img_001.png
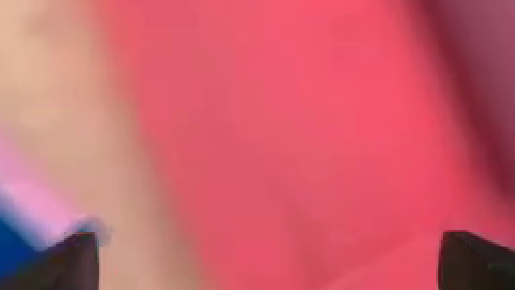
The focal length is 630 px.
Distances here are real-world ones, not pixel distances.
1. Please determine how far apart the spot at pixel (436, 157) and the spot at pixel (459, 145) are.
0.016 m
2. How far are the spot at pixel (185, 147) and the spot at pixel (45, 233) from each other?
0.076 m
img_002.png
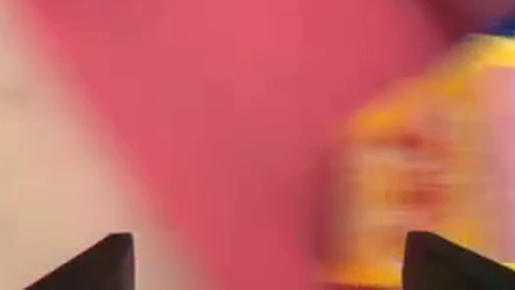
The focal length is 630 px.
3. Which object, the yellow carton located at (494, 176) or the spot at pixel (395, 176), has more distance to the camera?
the spot at pixel (395, 176)
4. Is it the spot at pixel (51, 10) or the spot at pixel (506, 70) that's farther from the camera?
the spot at pixel (51, 10)
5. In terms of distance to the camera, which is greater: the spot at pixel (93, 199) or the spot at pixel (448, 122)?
the spot at pixel (93, 199)
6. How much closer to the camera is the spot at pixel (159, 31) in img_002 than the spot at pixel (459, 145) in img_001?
0.054 m
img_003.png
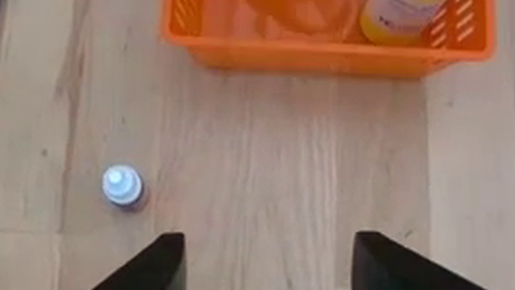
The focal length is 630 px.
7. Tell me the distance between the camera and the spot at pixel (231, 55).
0.307 m
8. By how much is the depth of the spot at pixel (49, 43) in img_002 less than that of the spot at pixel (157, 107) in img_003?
0.049 m
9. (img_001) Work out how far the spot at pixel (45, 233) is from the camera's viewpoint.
0.262 m
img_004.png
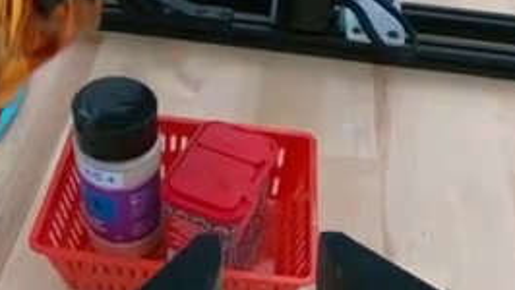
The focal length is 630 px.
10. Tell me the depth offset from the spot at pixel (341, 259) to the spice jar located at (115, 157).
0.209 m
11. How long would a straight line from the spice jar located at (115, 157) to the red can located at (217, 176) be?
0.056 m
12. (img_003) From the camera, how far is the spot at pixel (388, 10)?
0.307 m
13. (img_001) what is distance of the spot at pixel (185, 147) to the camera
0.299 m
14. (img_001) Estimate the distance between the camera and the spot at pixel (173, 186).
0.294 m
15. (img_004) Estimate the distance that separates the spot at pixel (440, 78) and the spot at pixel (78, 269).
0.356 m
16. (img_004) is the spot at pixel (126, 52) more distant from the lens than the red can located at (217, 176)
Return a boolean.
true
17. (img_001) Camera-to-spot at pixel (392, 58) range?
0.346 m
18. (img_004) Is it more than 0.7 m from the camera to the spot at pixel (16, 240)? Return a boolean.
false
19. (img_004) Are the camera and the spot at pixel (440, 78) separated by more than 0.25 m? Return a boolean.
true
